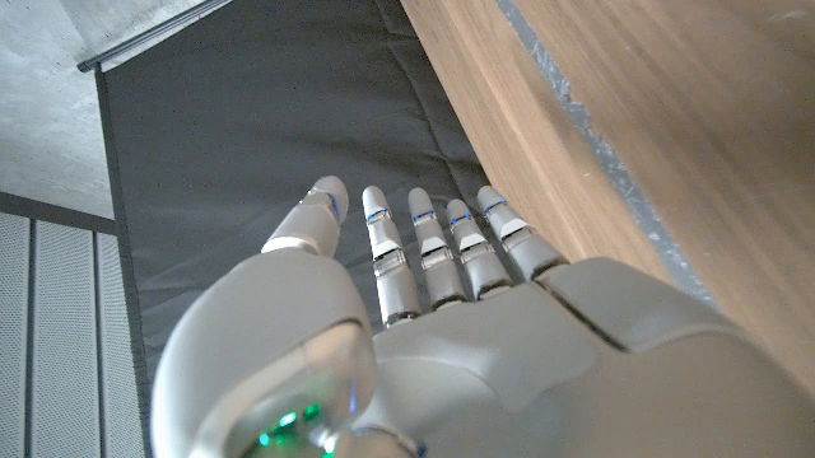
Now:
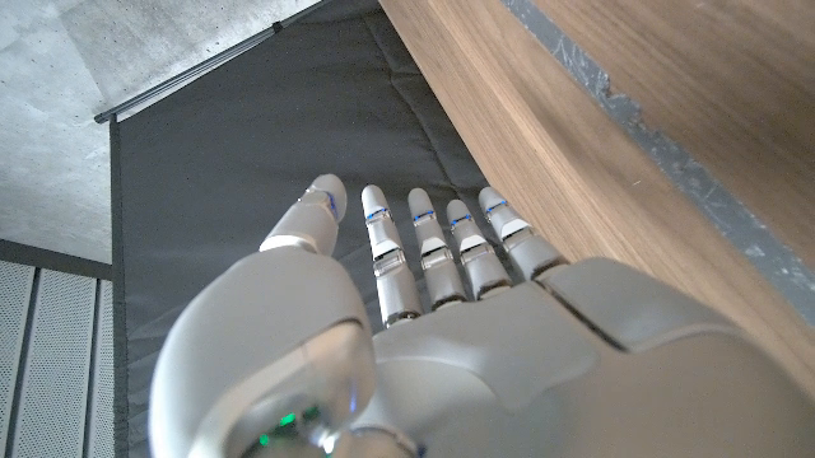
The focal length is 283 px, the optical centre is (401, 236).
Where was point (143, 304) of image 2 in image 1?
[149, 258]
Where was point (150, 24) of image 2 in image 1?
out of view
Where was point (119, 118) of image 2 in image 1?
[103, 68]
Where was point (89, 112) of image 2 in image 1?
[71, 59]
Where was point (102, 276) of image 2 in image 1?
[100, 230]
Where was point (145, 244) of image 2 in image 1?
[146, 201]
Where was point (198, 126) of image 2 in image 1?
[189, 81]
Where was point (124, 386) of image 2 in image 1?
[138, 330]
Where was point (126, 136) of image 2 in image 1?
[114, 88]
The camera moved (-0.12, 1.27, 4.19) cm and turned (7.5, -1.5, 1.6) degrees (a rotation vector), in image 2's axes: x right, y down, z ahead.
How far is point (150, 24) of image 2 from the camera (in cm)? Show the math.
Match in image 1: out of view, so can't triangulate
Estimated depth: about 73.8 cm
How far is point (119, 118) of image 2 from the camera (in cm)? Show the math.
Match in image 1: (103, 68)
Lens distortion: small, but non-square pixels can throw off triangulation
Estimated depth: about 84.0 cm
